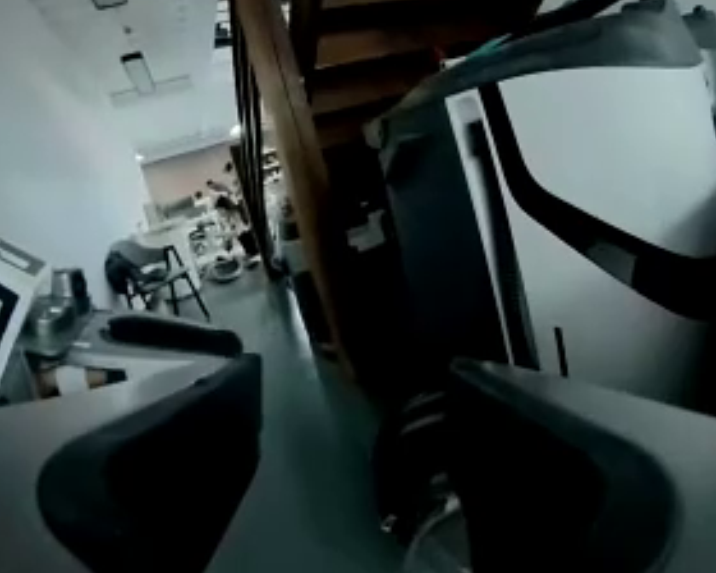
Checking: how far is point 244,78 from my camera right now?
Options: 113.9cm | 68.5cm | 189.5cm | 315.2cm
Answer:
189.5cm
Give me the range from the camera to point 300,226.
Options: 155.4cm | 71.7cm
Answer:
155.4cm
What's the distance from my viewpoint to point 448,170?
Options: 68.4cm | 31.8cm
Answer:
68.4cm
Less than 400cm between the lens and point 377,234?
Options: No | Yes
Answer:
Yes
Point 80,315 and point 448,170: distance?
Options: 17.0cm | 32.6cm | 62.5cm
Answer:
62.5cm
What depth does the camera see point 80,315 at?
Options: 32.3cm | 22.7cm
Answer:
22.7cm
